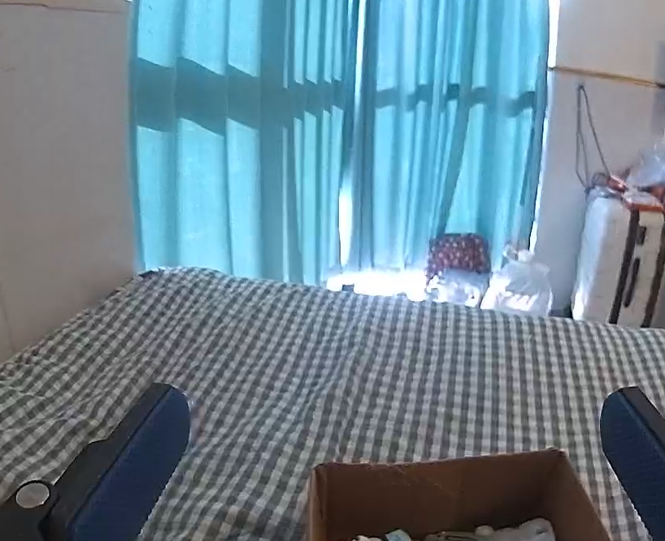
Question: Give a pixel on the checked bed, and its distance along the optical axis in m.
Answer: [414, 365], 0.64 m

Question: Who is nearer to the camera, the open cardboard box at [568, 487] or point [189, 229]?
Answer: The open cardboard box at [568, 487]

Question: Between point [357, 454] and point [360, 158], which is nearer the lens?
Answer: Point [357, 454]

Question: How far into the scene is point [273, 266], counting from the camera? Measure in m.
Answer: 1.61 m

